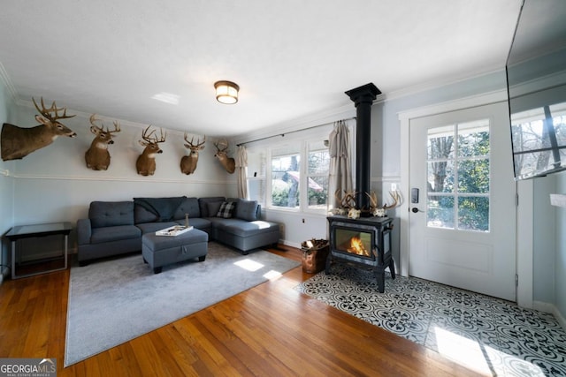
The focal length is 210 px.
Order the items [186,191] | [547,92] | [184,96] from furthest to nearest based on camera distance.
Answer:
[186,191] > [184,96] > [547,92]

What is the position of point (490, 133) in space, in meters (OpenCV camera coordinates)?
(2.14, -0.57, 2.16)

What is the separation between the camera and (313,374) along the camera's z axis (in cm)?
128

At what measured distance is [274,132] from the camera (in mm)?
4309

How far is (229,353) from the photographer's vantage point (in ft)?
4.74

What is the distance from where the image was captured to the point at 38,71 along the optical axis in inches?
90.8

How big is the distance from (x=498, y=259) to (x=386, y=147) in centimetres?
165

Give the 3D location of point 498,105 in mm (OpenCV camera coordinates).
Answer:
(2193, -846, 2123)

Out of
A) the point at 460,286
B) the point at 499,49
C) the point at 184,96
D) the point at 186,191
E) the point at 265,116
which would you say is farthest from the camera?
the point at 186,191

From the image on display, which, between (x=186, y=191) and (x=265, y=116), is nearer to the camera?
(x=265, y=116)

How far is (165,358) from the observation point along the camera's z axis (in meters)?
1.40

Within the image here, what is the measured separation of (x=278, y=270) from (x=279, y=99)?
2.42 metres

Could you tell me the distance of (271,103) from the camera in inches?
125

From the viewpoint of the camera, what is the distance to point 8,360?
4.39 feet

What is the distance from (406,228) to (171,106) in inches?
151

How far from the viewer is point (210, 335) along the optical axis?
1619 millimetres

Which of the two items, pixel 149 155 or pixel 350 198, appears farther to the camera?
pixel 149 155

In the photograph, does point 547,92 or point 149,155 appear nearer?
point 547,92

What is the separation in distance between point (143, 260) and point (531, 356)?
4177 millimetres

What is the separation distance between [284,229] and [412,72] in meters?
3.13

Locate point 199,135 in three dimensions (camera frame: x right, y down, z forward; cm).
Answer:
(-204, -130, 509)

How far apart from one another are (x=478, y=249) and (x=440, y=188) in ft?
2.37

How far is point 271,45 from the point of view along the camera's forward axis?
6.11 ft
